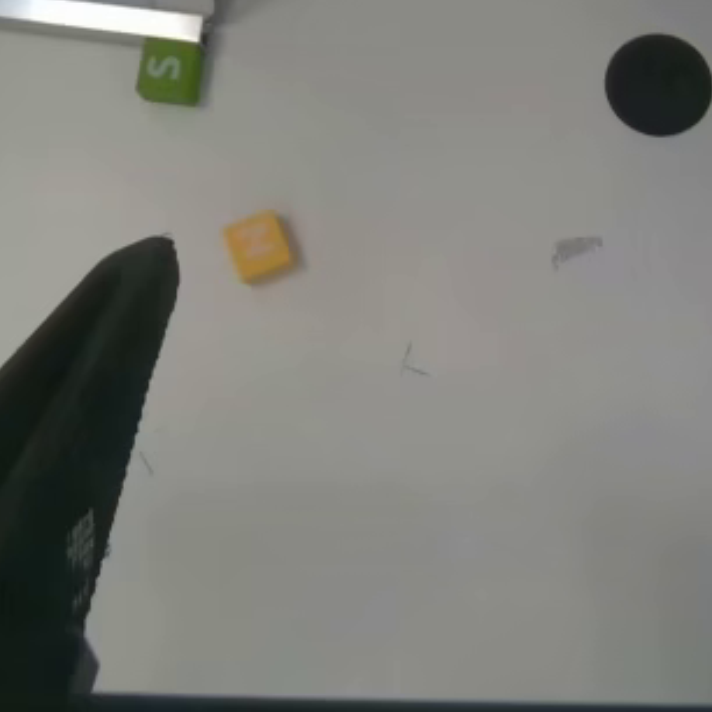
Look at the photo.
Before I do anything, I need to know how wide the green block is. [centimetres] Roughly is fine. 3 cm.
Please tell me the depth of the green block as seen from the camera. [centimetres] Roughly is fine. 40 cm.
